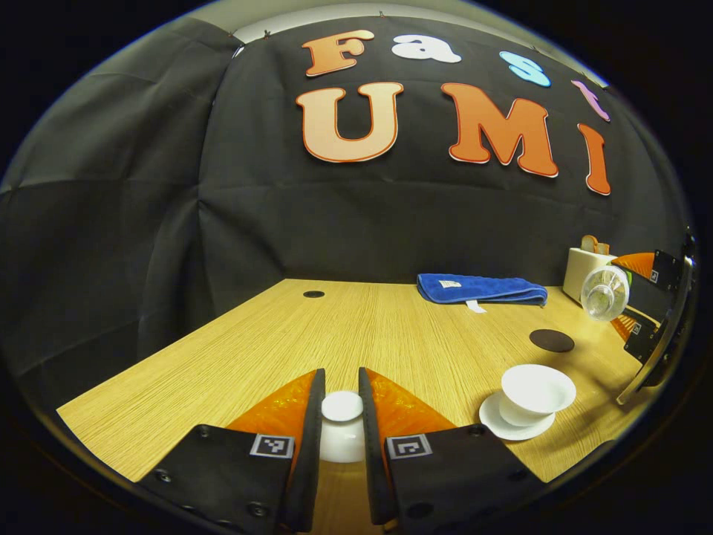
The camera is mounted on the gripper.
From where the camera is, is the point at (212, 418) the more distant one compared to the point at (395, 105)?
no
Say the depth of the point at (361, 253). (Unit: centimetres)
about 69.3cm
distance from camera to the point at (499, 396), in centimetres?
about 19.1cm
